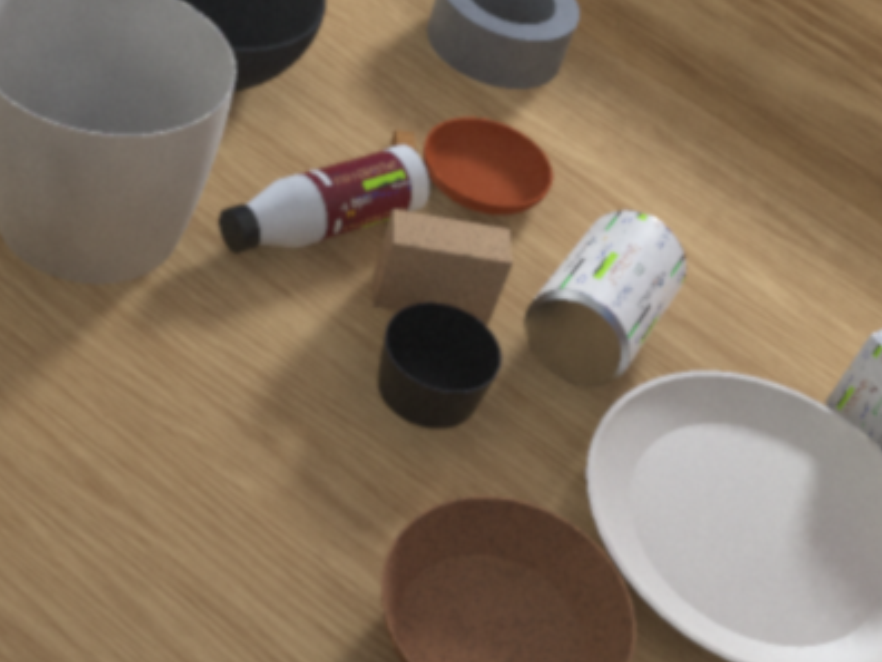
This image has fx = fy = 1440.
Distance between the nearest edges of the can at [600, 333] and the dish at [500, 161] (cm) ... 5.4
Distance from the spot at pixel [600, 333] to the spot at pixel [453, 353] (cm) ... 9.6
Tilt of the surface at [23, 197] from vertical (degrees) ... 8
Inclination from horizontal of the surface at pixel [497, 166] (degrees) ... 0
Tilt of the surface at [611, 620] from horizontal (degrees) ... 67
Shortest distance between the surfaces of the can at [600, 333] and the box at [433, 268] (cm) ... 2.1
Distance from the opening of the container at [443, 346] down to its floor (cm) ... 3.8
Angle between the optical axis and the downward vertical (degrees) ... 46
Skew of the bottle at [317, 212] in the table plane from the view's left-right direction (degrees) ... 37
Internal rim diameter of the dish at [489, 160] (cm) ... 9.4
